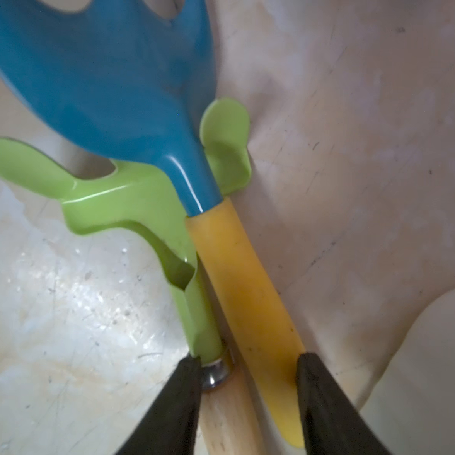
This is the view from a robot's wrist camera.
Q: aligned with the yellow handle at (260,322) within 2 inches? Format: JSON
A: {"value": true}
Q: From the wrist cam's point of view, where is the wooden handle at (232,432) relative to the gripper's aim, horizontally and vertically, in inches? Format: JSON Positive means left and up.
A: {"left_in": 0.2, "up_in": -0.9}
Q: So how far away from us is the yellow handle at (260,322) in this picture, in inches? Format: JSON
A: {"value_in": 3.5}
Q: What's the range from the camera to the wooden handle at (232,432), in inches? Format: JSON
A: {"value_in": 4.0}
